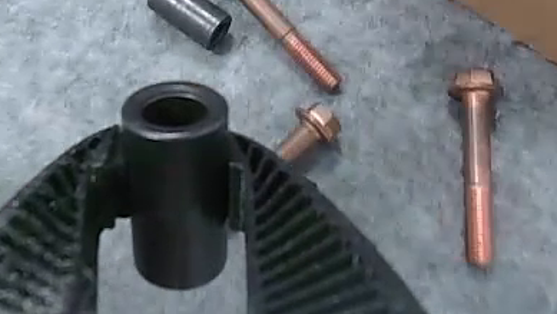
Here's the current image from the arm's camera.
Could you tell me how long the black sleeve at (176,215) is in the real world?
A. 0.043 meters
B. 0.021 meters
-> A
Can you estimate how wide the black sleeve at (176,215) actually is?
-> 0.021 meters.
Give me the range from the camera to the black sleeve at (176,215).
A. 0.231 meters
B. 0.126 meters
-> B
